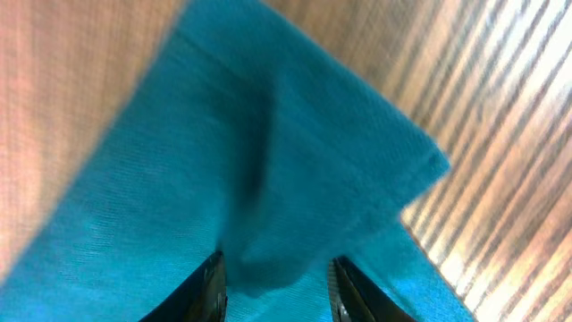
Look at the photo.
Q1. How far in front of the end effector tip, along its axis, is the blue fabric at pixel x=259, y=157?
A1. 15 millimetres

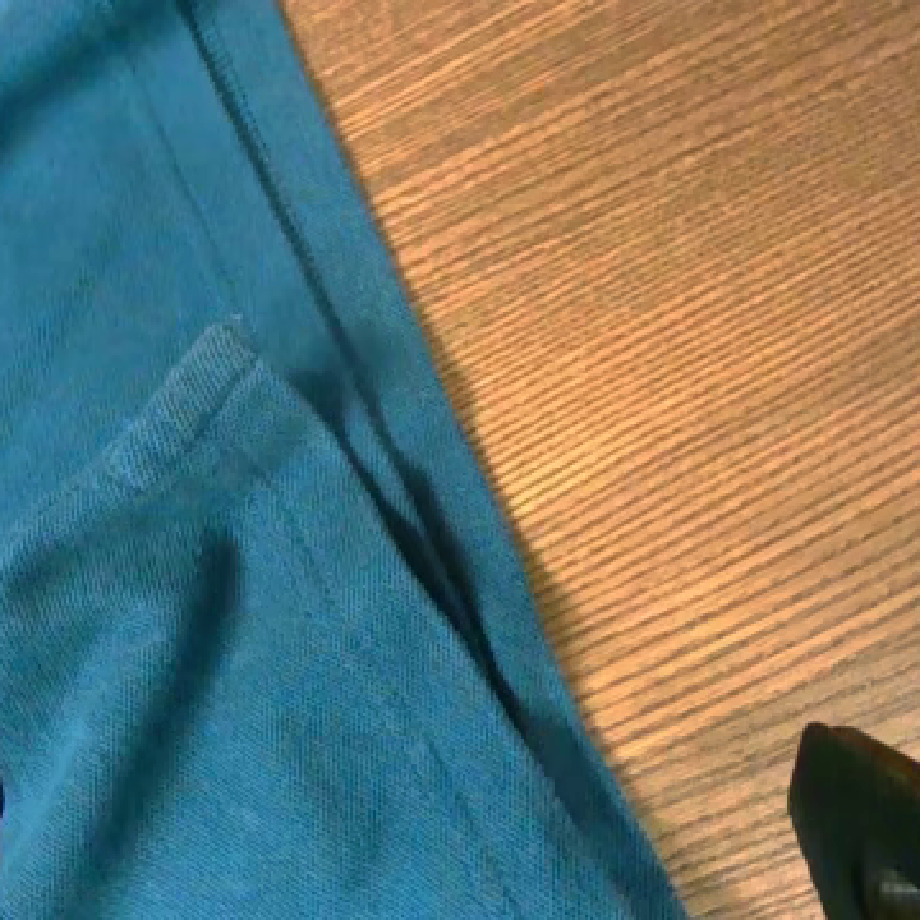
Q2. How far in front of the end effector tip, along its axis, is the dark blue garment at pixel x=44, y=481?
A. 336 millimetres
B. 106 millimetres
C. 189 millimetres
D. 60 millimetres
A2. B

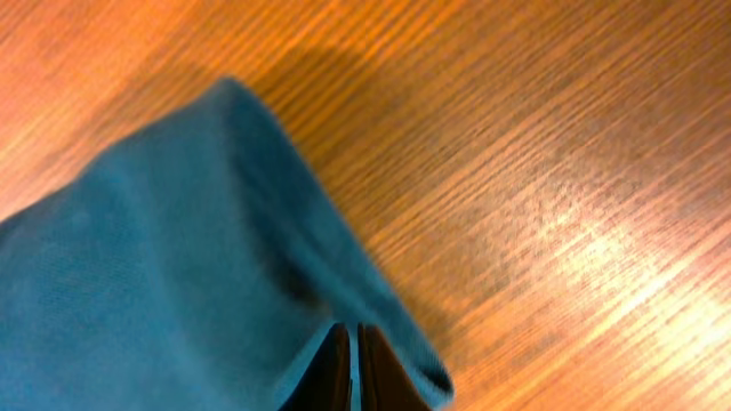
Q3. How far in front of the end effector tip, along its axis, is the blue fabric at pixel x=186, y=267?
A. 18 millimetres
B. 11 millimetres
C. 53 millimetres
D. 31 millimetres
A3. D

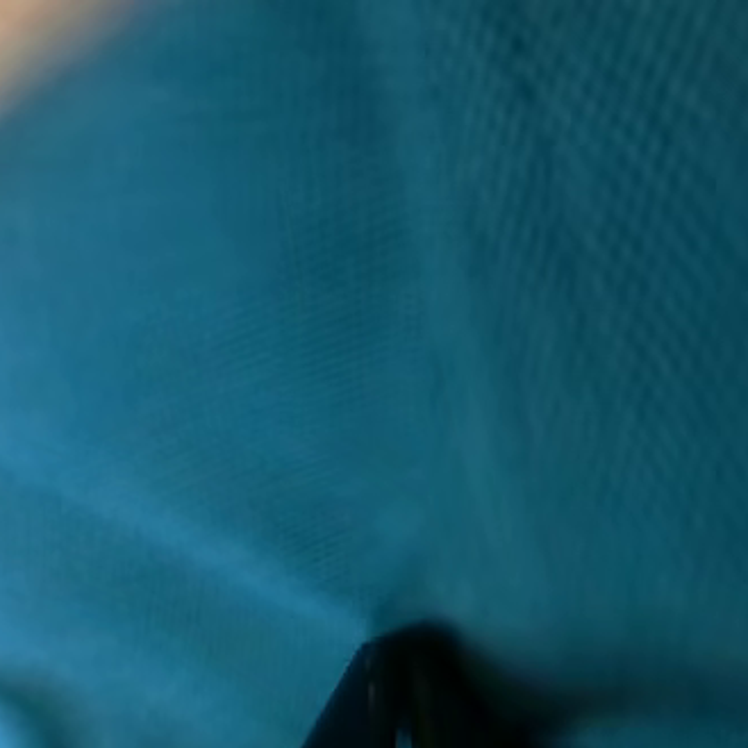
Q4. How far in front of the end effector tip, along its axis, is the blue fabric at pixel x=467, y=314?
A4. 14 millimetres

